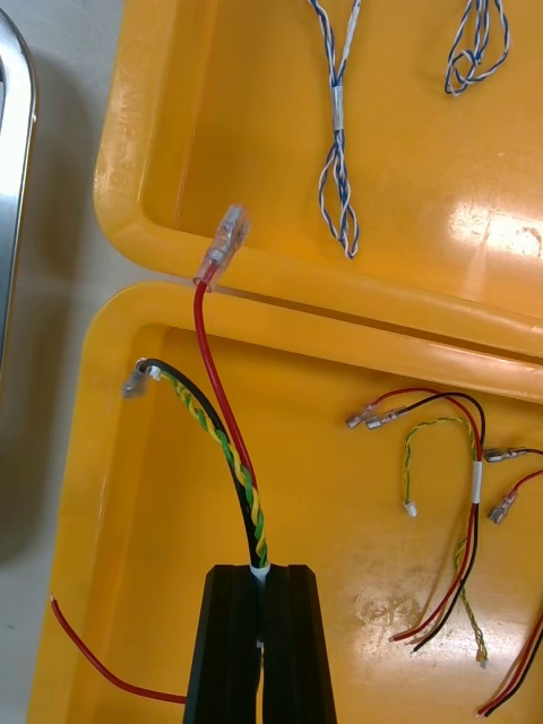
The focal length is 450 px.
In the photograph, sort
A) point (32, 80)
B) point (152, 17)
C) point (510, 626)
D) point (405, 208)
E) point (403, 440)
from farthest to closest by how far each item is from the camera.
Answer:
point (510, 626), point (403, 440), point (405, 208), point (32, 80), point (152, 17)

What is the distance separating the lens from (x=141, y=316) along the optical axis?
0.15 m

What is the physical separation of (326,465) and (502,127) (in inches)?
7.47

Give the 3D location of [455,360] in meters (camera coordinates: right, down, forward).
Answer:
(0.073, -0.001, 0.167)

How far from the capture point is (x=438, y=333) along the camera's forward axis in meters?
0.17

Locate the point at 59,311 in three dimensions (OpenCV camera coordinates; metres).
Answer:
(-0.099, -0.025, 0.217)

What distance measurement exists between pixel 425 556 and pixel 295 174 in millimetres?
217

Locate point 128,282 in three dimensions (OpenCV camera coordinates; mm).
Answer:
(-65, -39, 218)

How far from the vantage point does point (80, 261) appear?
0.21 meters

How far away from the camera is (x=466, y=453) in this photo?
0.794 ft

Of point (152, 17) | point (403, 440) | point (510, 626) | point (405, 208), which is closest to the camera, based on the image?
point (152, 17)

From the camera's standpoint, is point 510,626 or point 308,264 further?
point 510,626

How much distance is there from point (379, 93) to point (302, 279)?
11.7cm

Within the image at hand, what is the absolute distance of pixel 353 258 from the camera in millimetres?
220

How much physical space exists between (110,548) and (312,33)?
26.3 centimetres

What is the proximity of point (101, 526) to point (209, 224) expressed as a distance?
14.0 centimetres

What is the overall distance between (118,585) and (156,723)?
95 mm

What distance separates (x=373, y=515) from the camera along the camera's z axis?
24.4 cm

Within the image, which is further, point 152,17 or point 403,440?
point 403,440

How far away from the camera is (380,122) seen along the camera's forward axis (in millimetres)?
210

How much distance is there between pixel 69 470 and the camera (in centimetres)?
16.2

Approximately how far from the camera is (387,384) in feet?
0.76

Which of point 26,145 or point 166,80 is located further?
point 26,145
